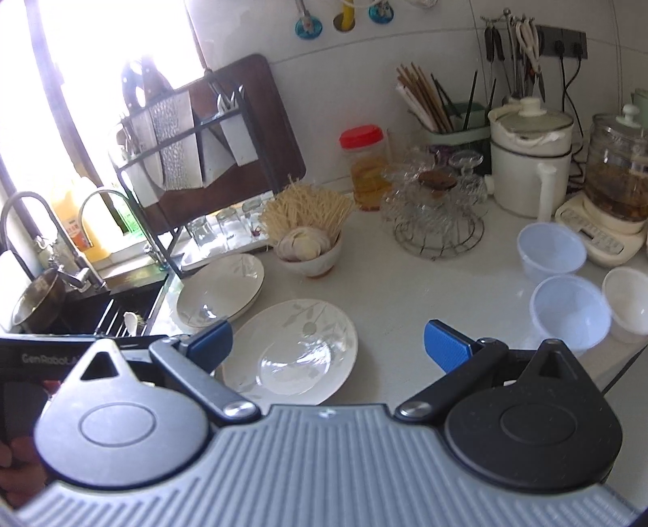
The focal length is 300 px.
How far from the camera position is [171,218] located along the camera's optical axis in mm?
622

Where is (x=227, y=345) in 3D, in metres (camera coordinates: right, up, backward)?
(-0.043, -0.041, -0.117)

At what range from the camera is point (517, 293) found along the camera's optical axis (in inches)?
14.30

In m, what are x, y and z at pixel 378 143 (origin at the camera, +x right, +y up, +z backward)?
(0.101, 0.209, -0.567)

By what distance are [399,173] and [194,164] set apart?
0.366 metres

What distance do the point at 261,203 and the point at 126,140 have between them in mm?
317

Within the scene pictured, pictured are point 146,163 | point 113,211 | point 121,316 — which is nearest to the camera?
point 146,163

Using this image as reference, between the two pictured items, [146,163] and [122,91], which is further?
[146,163]

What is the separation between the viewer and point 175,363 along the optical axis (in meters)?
0.072

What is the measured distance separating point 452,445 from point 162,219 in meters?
0.702

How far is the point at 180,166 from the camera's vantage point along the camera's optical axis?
496 millimetres

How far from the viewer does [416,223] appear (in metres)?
0.456

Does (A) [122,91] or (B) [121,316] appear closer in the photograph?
(A) [122,91]

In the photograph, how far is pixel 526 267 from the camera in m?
0.362

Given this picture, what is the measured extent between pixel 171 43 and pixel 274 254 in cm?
53.8

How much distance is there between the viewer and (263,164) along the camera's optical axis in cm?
51.2

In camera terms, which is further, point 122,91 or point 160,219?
point 160,219

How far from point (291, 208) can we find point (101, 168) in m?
0.721

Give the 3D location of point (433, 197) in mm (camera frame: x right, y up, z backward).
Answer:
(158, 75, -422)

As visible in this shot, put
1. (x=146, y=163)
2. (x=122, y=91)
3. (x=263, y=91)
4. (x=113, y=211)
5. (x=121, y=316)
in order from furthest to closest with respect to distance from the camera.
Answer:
1. (x=113, y=211)
2. (x=121, y=316)
3. (x=263, y=91)
4. (x=146, y=163)
5. (x=122, y=91)

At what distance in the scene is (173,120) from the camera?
442 mm

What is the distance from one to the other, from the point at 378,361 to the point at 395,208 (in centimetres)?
23.9

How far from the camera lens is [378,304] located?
428 mm
